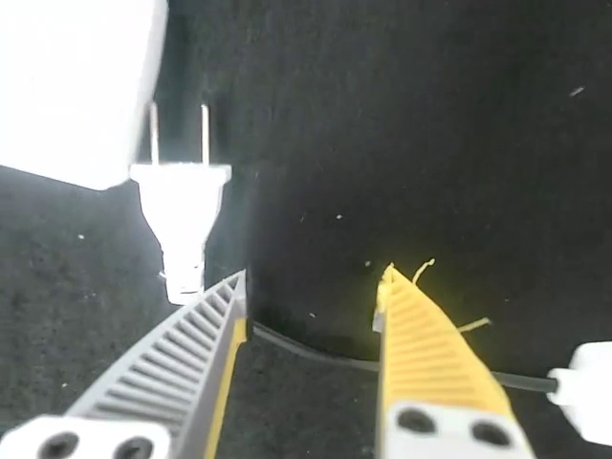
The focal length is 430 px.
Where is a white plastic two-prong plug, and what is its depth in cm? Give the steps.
Position in the image: (182, 193)
Edge pixels: (139, 192), (218, 211)
Apparent size = √((218 − 139)² + (211 − 192)²) = 81 px
Actual size ≈ 2.0 cm
Distance = focal length × actual size / apparent size = 430 × 2.0 / 81 = 10.6 cm
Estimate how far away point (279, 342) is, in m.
0.138
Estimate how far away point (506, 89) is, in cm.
12.2
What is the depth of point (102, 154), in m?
0.101
